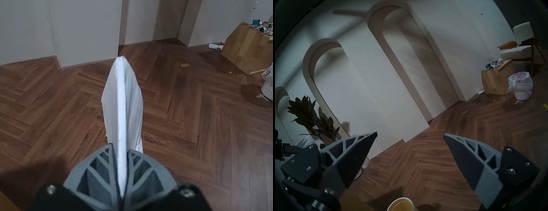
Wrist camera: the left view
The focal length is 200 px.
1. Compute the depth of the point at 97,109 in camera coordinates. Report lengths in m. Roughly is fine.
It's 1.22 m away.
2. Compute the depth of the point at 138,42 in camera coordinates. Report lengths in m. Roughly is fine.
It's 1.90 m away.
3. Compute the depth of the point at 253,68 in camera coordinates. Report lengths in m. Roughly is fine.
It's 1.74 m away.
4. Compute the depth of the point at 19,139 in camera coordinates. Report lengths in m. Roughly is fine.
It's 0.99 m away.
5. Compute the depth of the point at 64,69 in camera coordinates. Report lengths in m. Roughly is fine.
It's 1.46 m away.
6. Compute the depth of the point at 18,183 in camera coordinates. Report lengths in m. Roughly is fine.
It's 0.83 m away.
